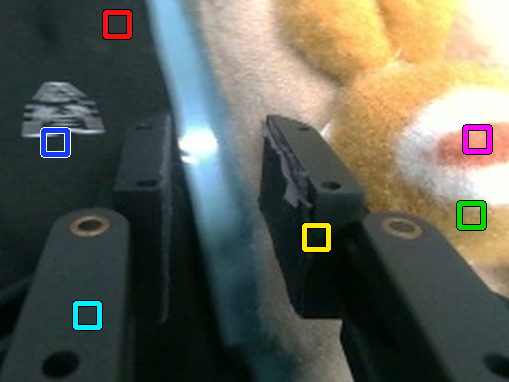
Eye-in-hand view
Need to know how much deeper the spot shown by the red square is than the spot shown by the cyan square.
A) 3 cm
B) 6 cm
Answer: B
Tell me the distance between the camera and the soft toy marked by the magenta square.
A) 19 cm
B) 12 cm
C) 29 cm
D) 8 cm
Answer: D
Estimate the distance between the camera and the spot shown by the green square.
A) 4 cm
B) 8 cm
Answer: B
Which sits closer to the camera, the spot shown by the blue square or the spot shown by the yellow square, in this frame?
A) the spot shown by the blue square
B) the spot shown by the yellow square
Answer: B
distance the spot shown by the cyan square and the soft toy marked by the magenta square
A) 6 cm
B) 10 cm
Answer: A
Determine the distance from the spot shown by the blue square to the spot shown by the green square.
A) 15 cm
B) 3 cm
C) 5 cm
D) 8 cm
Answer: D
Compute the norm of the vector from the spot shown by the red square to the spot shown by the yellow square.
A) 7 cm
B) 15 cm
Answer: A
